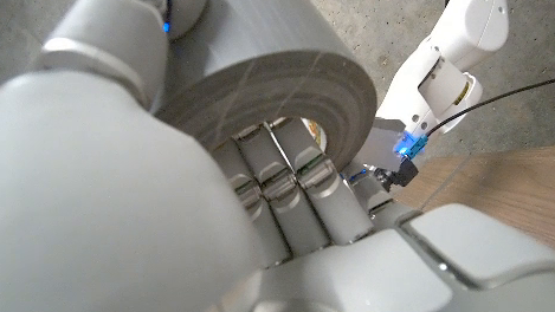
<question>What depth does the camera see the point at <392, 134> at? Use mm. Format: JSON</question>
<answer>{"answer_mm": 285}</answer>
<question>Along the viewing direction, how far away is the point at <540, 197>? Use mm. Format: JSON</question>
<answer>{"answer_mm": 257}</answer>
<question>Where along the depth axis is the point at <528, 219>, counting from the camera? Use mm. Format: JSON</question>
<answer>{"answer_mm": 249}</answer>
<question>does the camera sit more than 300 mm from the point at <539, 28>
Format: JSON</question>
<answer>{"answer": true}</answer>
<question>Could you check which is nearer to the camera, the point at <505, 162> or the point at <472, 45>? Format: JSON</question>
<answer>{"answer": "point at <472, 45>"}</answer>
<question>If you stretched a string from the point at <528, 219> straight to the point at <540, 197>, how long would it be? Use mm. Format: JSON</question>
<answer>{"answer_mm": 27}</answer>
<question>Work out how far the point at <411, 144> is from the camera's viewpoint. Use mm. Format: JSON</question>
<answer>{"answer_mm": 275}</answer>
